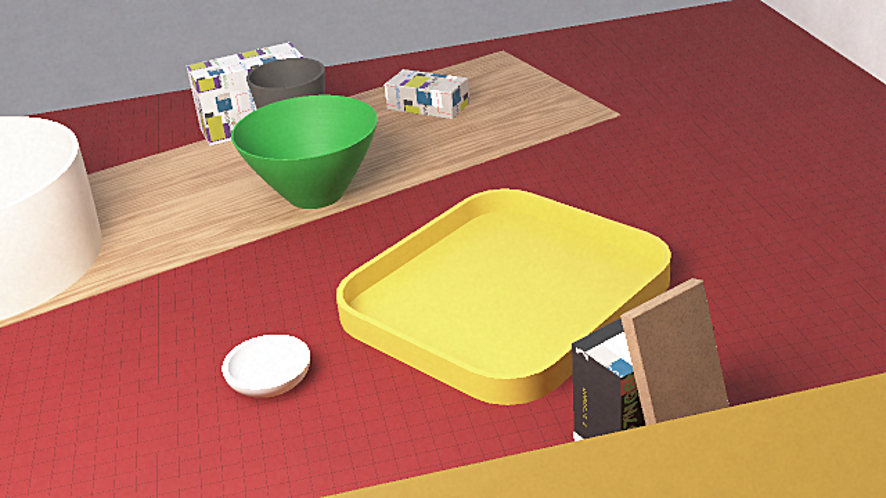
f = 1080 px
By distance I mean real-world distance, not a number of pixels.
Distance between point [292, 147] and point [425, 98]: 16.3 cm
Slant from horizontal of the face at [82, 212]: 88 deg
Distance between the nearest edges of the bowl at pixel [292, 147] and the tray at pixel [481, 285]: 9.1 cm
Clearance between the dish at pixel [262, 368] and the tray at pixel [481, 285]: 3.9 cm
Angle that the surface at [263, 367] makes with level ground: 0 deg
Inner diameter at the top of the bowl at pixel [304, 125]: 12.3 cm
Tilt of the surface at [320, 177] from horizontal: 61 deg
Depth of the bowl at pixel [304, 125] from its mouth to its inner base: 6.5 cm
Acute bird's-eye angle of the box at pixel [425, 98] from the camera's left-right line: 28 deg
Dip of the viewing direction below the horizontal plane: 32 deg
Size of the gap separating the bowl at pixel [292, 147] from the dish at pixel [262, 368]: 17.2 cm
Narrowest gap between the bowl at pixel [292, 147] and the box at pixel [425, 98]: 12.1 cm
